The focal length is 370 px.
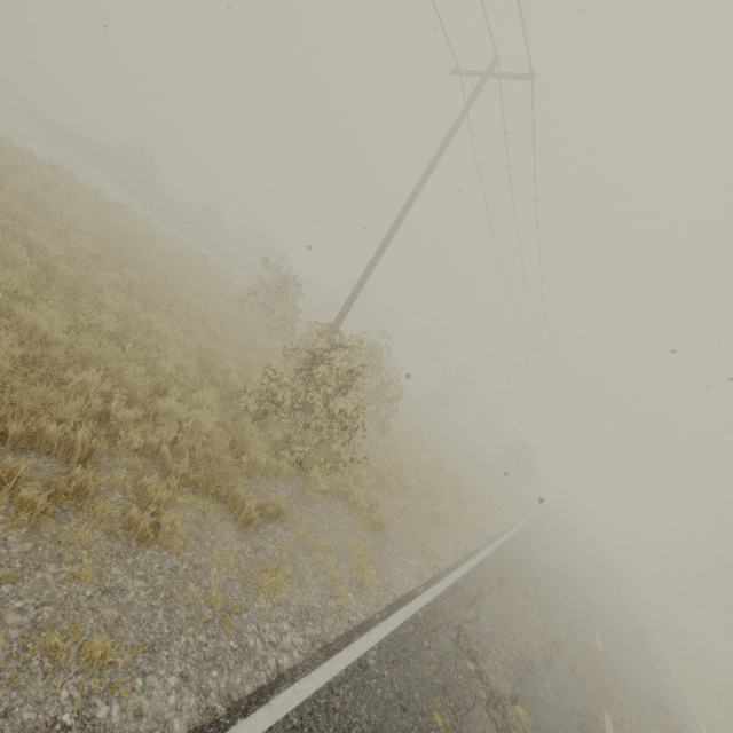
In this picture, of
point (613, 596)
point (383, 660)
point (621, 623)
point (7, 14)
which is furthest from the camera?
point (7, 14)

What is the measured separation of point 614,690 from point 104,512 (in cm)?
1184

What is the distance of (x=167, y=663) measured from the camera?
131 inches

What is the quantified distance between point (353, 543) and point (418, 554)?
2175 mm

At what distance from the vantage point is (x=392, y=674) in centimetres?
473

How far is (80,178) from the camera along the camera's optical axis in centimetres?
1791

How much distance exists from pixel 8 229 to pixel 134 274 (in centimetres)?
247

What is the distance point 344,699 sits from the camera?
4000 mm

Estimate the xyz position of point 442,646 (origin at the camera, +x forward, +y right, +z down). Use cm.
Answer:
(588, 122, 449)

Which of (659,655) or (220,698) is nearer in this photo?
(220,698)

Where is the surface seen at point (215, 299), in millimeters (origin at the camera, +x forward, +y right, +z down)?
(13930, -5724, -2547)

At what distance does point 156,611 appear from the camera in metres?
3.63

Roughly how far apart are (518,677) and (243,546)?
5542 millimetres

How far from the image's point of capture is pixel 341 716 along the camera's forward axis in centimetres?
382

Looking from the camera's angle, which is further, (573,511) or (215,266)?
(573,511)

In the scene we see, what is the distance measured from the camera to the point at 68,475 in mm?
3955

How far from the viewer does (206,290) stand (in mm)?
14211

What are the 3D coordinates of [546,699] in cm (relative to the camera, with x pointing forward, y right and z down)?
(653, 321, 593)

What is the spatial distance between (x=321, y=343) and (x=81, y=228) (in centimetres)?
823

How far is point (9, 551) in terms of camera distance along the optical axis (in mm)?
3219

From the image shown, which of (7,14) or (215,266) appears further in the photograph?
(7,14)

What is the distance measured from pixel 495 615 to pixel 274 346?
1087 cm

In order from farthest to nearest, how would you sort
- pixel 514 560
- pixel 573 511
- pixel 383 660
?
1. pixel 573 511
2. pixel 514 560
3. pixel 383 660
